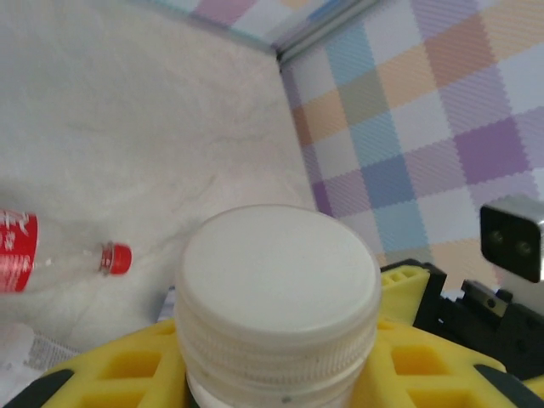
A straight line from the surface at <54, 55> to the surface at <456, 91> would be 58 cm long.
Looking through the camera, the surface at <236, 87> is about 56 cm away.
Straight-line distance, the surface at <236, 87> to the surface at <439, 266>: 48 cm.
